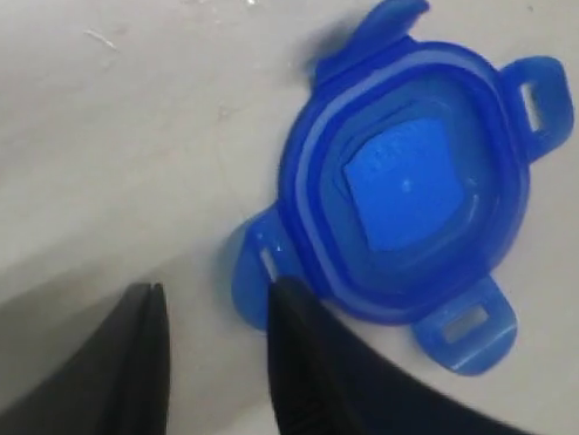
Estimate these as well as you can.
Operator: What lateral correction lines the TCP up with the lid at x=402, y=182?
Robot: Right: 0.054m.
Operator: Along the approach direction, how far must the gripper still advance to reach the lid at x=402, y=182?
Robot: ~0.058m.
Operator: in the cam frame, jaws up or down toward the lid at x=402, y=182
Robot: Up.
